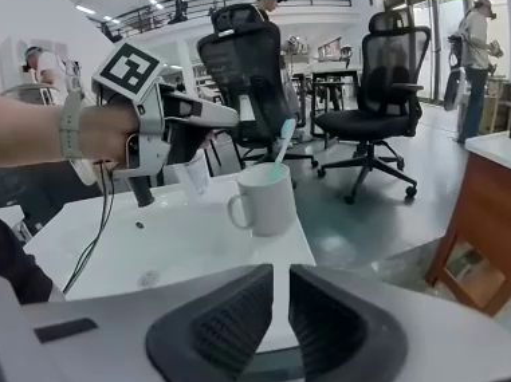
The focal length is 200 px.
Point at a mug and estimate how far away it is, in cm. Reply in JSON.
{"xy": [267, 200], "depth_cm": 28.1}
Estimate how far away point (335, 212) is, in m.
1.08
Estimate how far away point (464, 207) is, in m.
0.63
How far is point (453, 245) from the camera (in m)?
0.71
